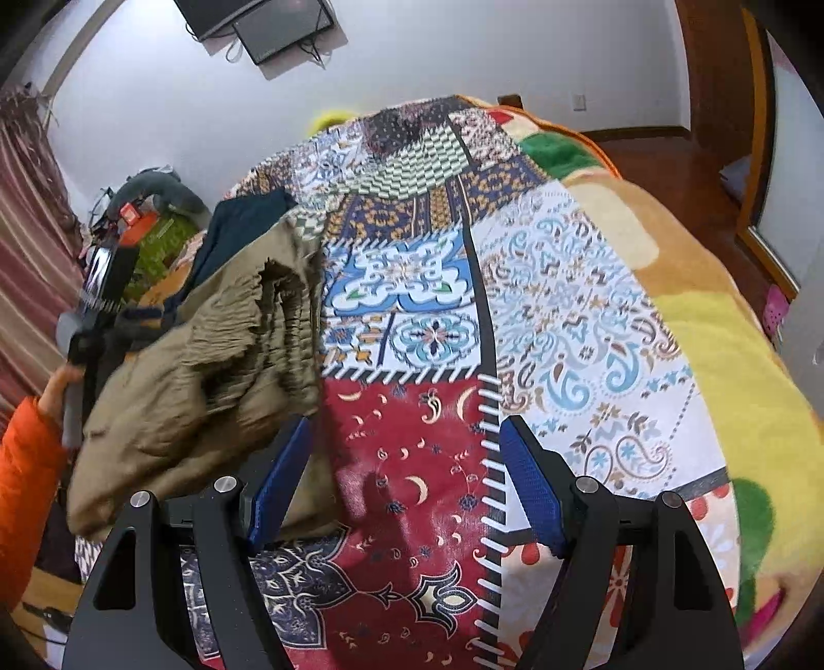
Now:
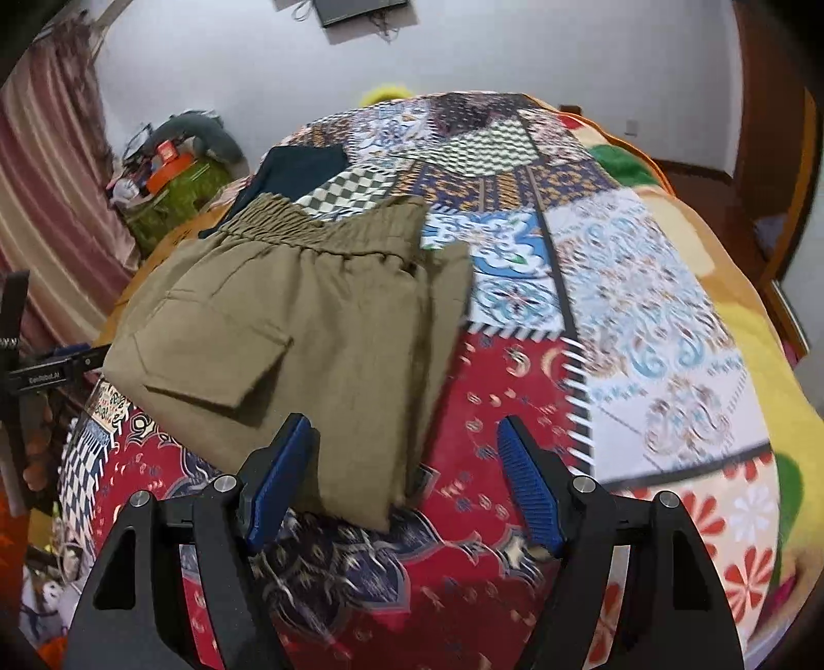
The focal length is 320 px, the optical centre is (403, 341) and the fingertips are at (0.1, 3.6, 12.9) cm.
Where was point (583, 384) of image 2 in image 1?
[497, 425]
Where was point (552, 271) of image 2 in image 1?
[475, 296]
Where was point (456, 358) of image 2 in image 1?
[369, 413]
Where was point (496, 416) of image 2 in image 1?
[407, 470]
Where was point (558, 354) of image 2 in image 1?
[472, 394]
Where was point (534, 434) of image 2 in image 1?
[445, 484]
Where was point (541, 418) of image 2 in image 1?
[454, 467]
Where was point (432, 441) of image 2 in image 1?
[345, 500]
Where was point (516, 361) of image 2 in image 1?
[429, 407]
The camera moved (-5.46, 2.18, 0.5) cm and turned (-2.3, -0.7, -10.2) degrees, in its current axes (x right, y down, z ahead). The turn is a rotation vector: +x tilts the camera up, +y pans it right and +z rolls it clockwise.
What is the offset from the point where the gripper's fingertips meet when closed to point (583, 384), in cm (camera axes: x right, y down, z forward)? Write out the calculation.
In image 1: (497, 425)
Lens distortion: too large to triangulate
Estimated depth ≈ 15.2 cm
Right of the camera ≈ 9.7 cm
Down from the camera ≈ 2.3 cm
From the fingertips = (right, down, depth) − fingertips = (9.7, 2.3, 15.2) − (0.1, 3.6, 12.9) = (9.6, -1.3, 2.3) cm
Would closing now pinch that exact spot? no
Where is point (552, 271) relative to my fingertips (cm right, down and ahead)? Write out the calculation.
In image 1: (475, 296)
Lens distortion: too large to triangulate
Estimated depth ≈ 23.2 cm
Right of the camera ≈ 11.9 cm
Down from the camera ≈ -5.6 cm
From the fingertips = (right, down, depth) − fingertips = (11.9, -5.6, 23.2) − (0.1, 3.6, 12.9) = (11.8, -9.2, 10.3) cm
Would closing now pinch that exact spot? no
